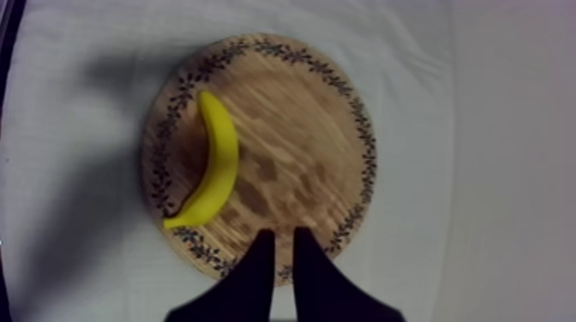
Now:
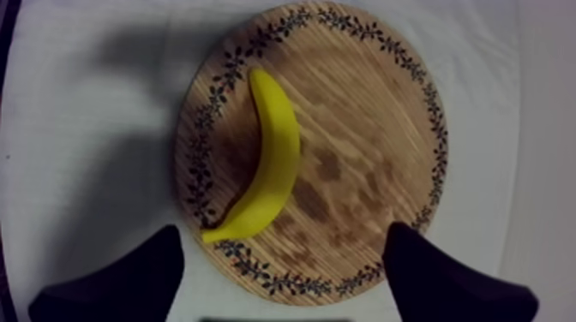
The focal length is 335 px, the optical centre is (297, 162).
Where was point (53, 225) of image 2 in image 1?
[43, 217]
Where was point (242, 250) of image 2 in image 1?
[196, 237]
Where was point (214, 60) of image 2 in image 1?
[171, 84]
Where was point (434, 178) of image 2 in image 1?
[364, 179]
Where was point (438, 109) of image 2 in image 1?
[365, 119]
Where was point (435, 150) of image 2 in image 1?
[363, 155]
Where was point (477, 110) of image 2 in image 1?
[407, 119]
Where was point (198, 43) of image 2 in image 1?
[159, 71]
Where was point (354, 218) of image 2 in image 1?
[291, 213]
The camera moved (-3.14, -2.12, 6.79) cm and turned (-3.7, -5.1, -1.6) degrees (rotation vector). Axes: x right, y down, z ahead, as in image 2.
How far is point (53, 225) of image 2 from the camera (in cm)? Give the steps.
Same point in image 1: (43, 217)
Lens distortion: too large to triangulate
Estimated depth ≈ 21.9 cm
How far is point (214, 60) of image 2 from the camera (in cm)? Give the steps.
Same point in image 1: (171, 84)
Lens distortion: too large to triangulate
Estimated depth ≈ 25.5 cm
